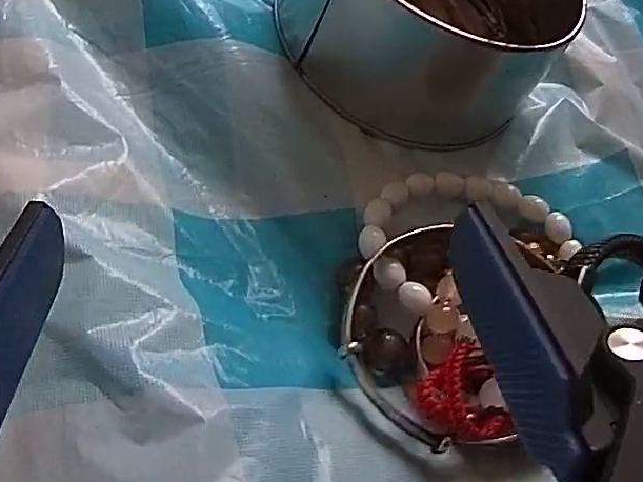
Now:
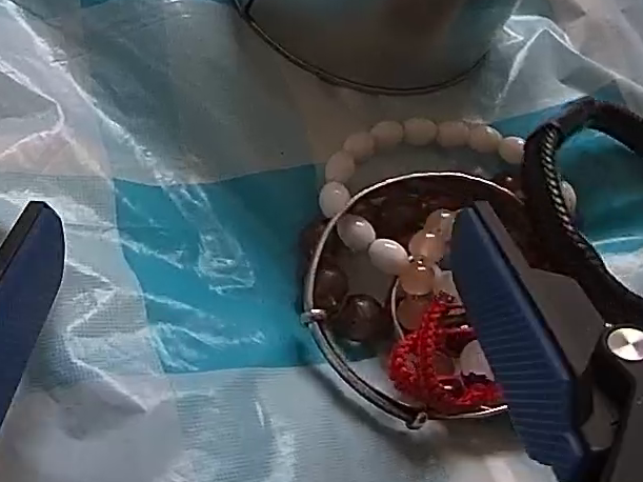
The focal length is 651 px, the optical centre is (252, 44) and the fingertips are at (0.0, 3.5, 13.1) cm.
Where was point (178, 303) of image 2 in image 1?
[231, 326]
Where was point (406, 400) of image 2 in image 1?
[431, 426]
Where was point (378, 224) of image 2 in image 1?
[408, 267]
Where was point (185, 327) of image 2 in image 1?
[237, 349]
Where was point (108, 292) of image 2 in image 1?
[171, 312]
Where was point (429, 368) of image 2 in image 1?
[455, 400]
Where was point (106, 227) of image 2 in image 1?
[166, 254]
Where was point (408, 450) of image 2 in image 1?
[428, 473]
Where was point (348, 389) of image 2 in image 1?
[376, 414]
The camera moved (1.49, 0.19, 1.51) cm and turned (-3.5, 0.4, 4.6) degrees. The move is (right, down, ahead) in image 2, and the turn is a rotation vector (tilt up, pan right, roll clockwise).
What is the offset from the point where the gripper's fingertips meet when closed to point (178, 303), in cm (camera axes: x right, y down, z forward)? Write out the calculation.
Same point in image 1: (231, 326)
Lens distortion: significant, but it mostly cancels in the depth
Without the rotation = (231, 326) rotated by (3.5, -0.4, -4.6) degrees = (248, 281)
Shift in x = 248 - 178 = 70 px
Pixels from centre = 248 - 252 = -4 px
Depth = (focal length · move right - pixels from centre · move ahead) / shift = (651 · 1.49 - (-4) · 1.51) / 70 = (969.99 - (-6.04)) / 70 = 976.03 / 70 = 13.9 cm
Right of the camera ≈ -1.7 cm
Down from the camera ≈ 5.9 cm
Offset = (right, down, depth) - fingertips = (-1.7, 5.9, 13.9) - (0.0, 3.5, 13.1) = (-1.7, 2.4, 0.8) cm
Would the fingertips close on that exact spot? no
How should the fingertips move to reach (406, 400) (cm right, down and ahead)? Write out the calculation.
Same point in image 1: (431, 426)
Lens distortion: too large to triangulate
Estimated depth ≈ 12.0 cm
Right of the camera ≈ 3.3 cm
Down from the camera ≈ 7.5 cm
Offset = (right, down, depth) - fingertips = (3.3, 7.5, 12.0) - (0.0, 3.5, 13.1) = (3.3, 4.0, -1.1) cm
Would the fingertips close on that exact spot? no
